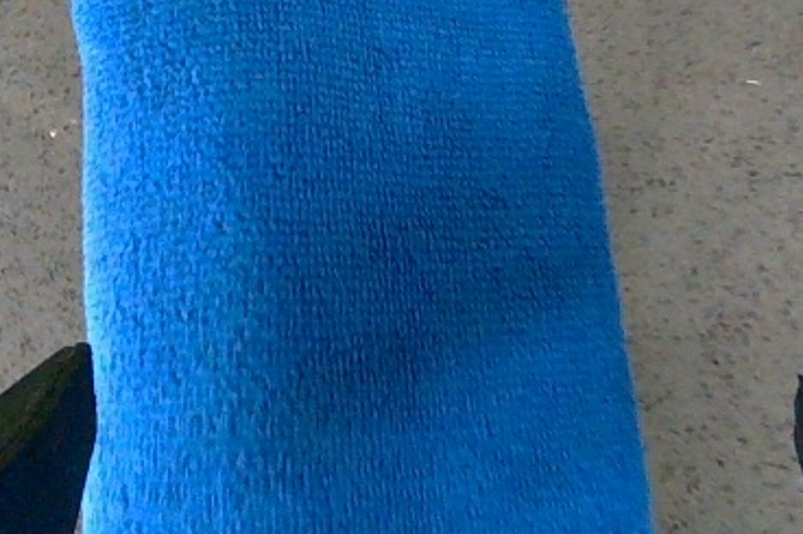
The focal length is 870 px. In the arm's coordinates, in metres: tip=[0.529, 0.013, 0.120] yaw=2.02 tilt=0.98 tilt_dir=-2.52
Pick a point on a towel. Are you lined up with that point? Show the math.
Towel: pixel (341, 253)
Spot straight below the gripper: (483, 463)
Gap right in the image ≈ -0.023 m
Gap up in the image ≈ 0.035 m
Image right, in the arm's axes = (cos(yaw), sin(yaw)) = (cos(2.02), sin(2.02)) = (-0.434, 0.901)
Image up, in the arm's axes = (-sin(yaw), cos(yaw)) = (-0.901, -0.434)
Move = gap right · image right + gap up · image up = -0.023 · (-0.434, 0.901) + 0.035 · (-0.901, -0.434) = (-0.022, -0.036) m
Target = tip + move = (0.529, 0.013) + (-0.022, -0.036) = (0.507, -0.023) m
Distance to move = √((-0.022)² + (-0.036)²) = 0.042 m
Lined up (within 0.02 m)? 0.042 ≥ 0.02, so no
